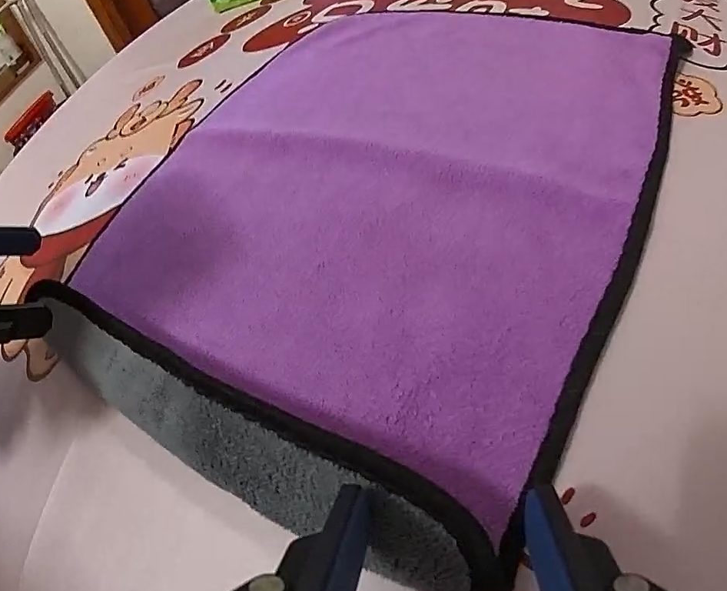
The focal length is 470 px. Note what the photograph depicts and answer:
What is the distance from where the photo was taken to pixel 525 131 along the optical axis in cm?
21.3

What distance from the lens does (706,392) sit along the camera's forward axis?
0.414ft

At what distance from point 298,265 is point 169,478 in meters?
0.104

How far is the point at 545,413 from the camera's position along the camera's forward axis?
0.137 meters

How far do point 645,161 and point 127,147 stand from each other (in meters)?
0.377

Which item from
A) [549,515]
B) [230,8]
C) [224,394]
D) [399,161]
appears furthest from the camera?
[230,8]

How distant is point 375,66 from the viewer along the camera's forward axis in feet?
0.941

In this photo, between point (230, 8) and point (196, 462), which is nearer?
point (196, 462)

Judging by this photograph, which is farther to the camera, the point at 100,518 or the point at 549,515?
the point at 100,518

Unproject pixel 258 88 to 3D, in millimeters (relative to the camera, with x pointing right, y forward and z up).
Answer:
(-81, 317, 153)

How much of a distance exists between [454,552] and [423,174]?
0.162 meters

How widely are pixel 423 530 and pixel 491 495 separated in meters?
0.027

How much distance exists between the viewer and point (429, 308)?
17.1cm

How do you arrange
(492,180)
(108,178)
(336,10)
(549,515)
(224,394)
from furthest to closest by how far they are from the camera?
1. (336,10)
2. (108,178)
3. (492,180)
4. (224,394)
5. (549,515)

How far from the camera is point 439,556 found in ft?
0.367

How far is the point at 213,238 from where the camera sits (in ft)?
0.762

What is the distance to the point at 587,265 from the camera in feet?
0.534

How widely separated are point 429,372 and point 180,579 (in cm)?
12.4

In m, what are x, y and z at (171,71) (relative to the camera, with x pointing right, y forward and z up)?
(-0.211, 0.432, 0.243)

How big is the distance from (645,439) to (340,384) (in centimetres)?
10.6

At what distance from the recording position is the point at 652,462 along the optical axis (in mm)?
120

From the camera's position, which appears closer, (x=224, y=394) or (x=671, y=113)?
(x=224, y=394)

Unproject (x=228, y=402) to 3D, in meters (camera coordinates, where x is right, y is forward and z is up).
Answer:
(-0.047, 0.154, -0.035)
